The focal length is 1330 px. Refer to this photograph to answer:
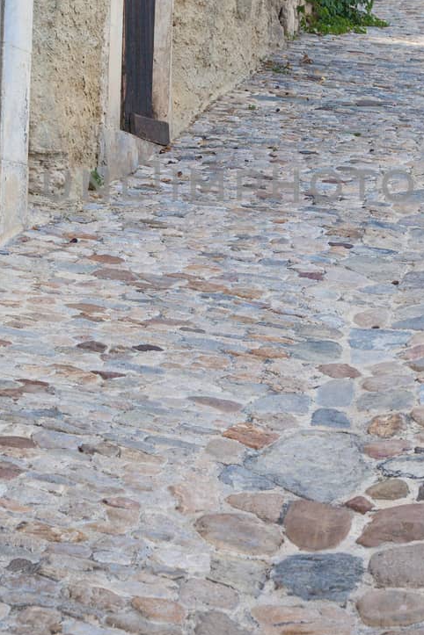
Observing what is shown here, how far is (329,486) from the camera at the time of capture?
4.14 m

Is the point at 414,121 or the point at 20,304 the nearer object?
the point at 20,304

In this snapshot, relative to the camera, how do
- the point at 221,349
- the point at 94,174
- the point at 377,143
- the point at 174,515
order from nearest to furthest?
the point at 174,515 → the point at 221,349 → the point at 94,174 → the point at 377,143

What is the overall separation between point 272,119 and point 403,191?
1.87 metres

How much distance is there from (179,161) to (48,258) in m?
2.47

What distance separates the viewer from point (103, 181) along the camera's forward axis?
7.30 m

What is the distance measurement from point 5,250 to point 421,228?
7.77 ft

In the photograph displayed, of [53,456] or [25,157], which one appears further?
[25,157]

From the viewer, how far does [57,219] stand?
263 inches

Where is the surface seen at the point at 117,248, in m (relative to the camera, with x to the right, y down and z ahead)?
(-0.45, -0.33, 6.32)

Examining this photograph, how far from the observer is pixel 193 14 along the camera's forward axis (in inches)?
361

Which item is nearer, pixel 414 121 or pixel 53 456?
pixel 53 456

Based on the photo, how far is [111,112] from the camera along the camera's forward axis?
7.54 meters

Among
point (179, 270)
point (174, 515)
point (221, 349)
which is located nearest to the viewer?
point (174, 515)

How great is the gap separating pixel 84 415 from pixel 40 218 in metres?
2.41

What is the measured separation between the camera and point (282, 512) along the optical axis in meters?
3.95

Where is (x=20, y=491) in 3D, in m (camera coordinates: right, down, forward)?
(-0.52, 0.47, 3.70)

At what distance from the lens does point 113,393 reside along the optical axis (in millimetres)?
4575

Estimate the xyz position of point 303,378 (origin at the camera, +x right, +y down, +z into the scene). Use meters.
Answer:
(0.34, 0.22, 5.02)

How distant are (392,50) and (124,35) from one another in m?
4.91

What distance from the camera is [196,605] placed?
3.34 metres

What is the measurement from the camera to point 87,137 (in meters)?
7.06

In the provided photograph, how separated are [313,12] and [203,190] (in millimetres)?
6145
